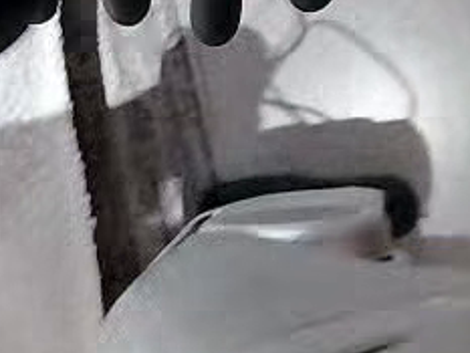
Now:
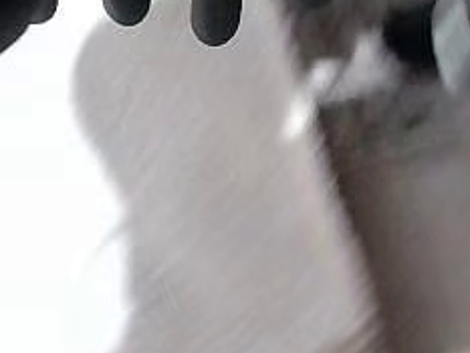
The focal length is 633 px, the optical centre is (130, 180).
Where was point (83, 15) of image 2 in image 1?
out of view
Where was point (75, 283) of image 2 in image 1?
out of view
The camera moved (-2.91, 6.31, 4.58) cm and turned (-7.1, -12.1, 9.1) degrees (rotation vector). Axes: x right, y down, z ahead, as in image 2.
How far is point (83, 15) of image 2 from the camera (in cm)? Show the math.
Match in image 1: out of view, so can't triangulate
Estimated depth ~ 34.8 cm
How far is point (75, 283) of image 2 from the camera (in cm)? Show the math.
Match in image 1: out of view, so can't triangulate
Estimated depth ~ 35.5 cm
